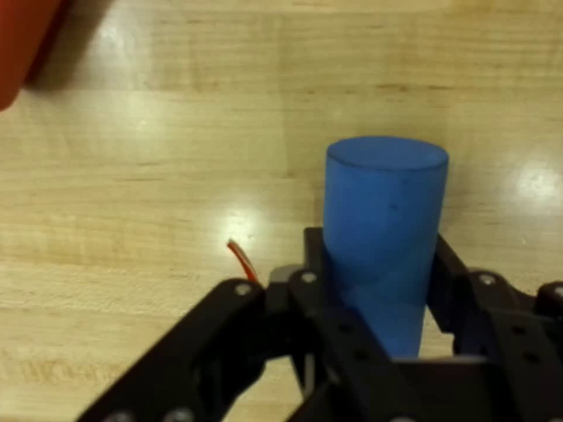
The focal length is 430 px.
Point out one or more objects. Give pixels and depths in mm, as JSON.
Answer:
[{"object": "blue block", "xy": [386, 206], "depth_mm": 125}]

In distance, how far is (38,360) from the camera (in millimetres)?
245

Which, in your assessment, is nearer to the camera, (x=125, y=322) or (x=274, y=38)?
(x=274, y=38)

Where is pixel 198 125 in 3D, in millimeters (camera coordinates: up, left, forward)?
(35, 34, 176)

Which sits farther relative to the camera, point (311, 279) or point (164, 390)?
point (311, 279)

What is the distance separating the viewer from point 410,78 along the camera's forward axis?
0.518 ft

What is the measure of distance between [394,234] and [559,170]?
0.086m

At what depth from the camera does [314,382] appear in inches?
3.96

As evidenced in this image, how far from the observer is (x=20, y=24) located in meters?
0.141

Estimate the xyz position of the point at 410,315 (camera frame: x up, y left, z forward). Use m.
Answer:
(-0.035, -0.043, 0.142)

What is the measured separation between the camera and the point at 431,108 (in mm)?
161

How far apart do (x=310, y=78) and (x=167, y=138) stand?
0.064 meters

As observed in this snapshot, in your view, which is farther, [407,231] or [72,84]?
[72,84]

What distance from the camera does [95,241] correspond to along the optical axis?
208 millimetres

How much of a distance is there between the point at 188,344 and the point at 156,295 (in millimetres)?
129

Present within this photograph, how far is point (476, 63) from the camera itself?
0.153 metres

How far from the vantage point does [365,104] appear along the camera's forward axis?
0.535 ft

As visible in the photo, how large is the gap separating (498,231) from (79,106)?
0.182m
